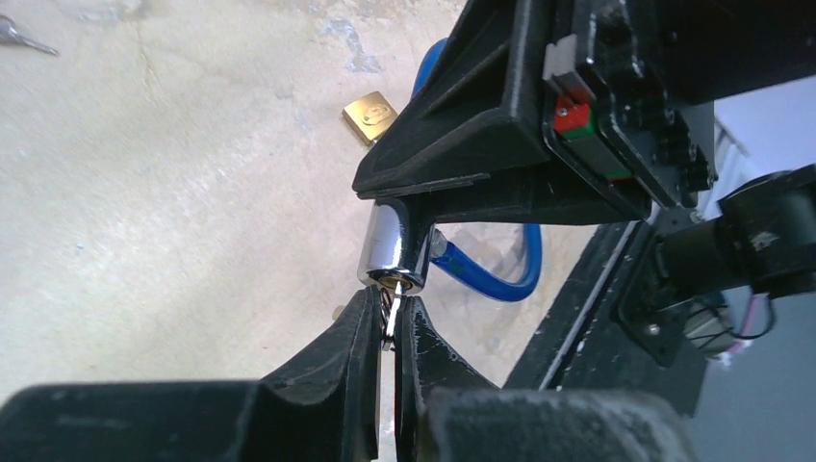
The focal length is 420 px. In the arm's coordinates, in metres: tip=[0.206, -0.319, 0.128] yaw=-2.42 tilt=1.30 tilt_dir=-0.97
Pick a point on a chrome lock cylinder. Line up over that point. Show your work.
Chrome lock cylinder: pixel (390, 245)
Spot straight below the gripper: (321, 350)
Offset right in the picture ~ -0.007 m, after correcting for the viewing angle (in raw pixels, the point is right of the landing spot)
Offset up in the picture ~ 0.015 m
Picture right, in the arm's axes = (cos(yaw), sin(yaw)) = (cos(-2.42), sin(-2.42)) = (-0.751, -0.661)
Picture up, in the arm's axes = (-sin(yaw), cos(yaw)) = (0.661, -0.751)
Move = offset right * picture right + offset up * picture up = -0.007 * (-0.751, -0.661) + 0.015 * (0.661, -0.751) = (0.015, -0.007) m
Goal = tip + move = (0.206, -0.319) + (0.015, -0.007) = (0.221, -0.326) m
Distance to move = sqrt(0.015**2 + (-0.007)**2) = 0.017 m
Already lined up (within 0.02 m)? 0.017 < 0.02, so yes
